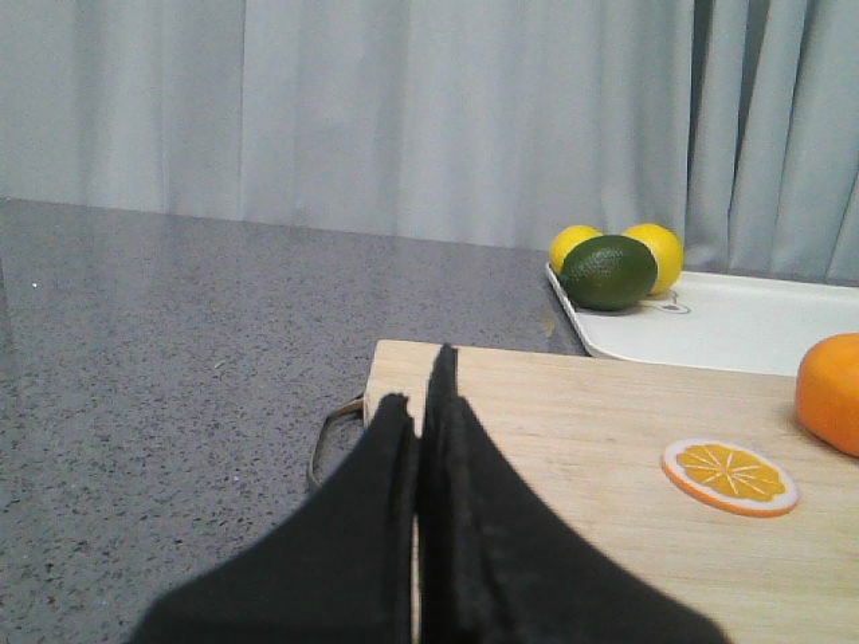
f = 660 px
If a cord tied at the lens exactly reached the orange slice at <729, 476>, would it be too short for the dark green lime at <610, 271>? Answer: yes
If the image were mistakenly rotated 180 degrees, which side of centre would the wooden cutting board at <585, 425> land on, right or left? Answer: left
